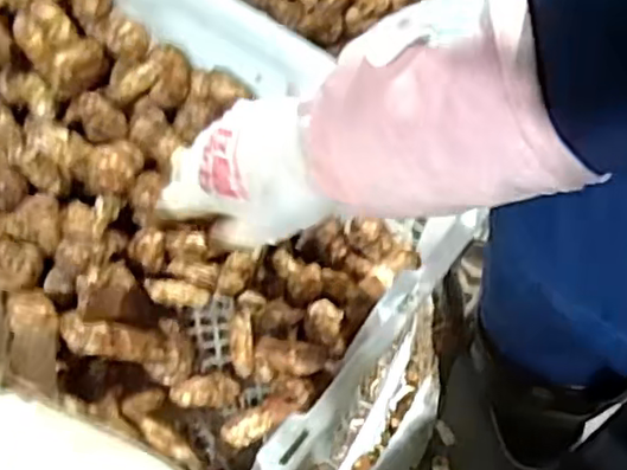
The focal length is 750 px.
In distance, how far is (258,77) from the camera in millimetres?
606

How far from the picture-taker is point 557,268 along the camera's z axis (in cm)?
44.9

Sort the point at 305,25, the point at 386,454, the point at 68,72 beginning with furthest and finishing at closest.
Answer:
1. the point at 305,25
2. the point at 386,454
3. the point at 68,72

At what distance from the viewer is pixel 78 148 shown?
614 millimetres

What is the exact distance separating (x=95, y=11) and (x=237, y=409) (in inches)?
13.32

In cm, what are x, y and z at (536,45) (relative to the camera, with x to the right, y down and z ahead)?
(9.4, -7.8, 33.8)

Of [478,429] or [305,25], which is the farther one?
[305,25]

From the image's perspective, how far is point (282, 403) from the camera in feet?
1.838

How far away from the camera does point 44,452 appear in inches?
9.01

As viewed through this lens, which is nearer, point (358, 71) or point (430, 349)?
point (358, 71)

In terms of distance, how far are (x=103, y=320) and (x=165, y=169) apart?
0.140 m

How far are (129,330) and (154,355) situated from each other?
2.9cm

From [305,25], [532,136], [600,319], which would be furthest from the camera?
[305,25]

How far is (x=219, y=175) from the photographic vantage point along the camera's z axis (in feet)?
1.537

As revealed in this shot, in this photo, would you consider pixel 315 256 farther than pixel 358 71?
Yes

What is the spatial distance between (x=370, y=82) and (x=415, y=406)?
510 mm

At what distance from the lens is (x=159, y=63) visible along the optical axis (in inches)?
24.24

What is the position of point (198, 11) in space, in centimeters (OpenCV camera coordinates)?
(-8.7, -16.4, 59.3)

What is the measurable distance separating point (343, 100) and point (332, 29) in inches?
25.93

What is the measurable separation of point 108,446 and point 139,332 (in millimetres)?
325

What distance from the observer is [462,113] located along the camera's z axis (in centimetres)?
36.3

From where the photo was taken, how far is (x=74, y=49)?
0.591m

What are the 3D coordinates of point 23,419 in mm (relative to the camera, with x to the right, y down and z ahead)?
(-93, 60, 234)
